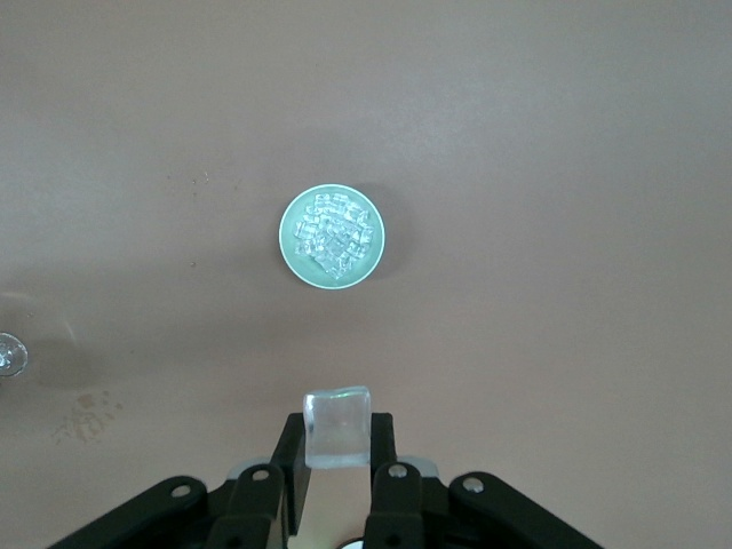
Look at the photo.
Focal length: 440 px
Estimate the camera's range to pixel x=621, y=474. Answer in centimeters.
About 69 centimeters.
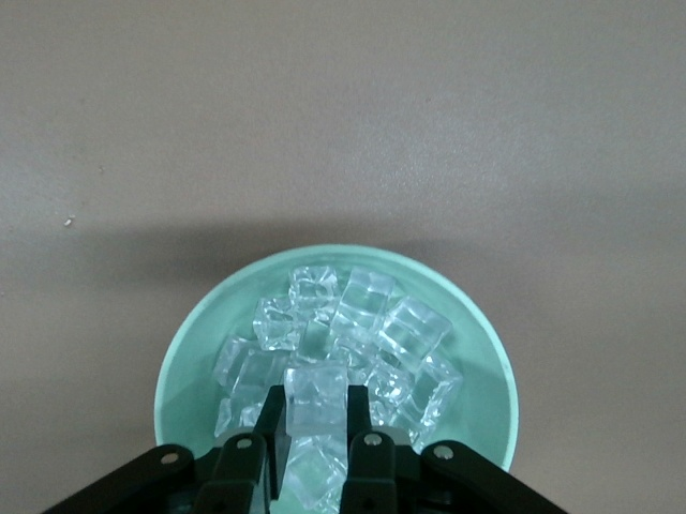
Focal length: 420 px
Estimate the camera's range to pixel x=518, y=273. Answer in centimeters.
About 20 centimeters.
